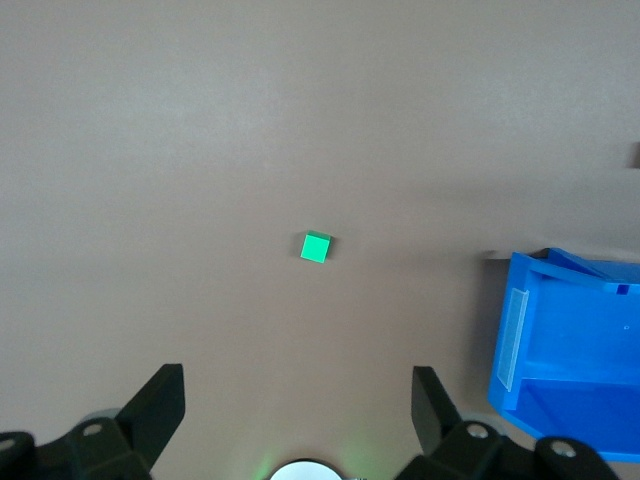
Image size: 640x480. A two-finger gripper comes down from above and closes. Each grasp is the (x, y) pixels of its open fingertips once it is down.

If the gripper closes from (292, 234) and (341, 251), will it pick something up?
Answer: Yes

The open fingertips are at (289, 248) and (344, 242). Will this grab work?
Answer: Yes

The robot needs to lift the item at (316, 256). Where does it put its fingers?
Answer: [[299, 240], [334, 249]]

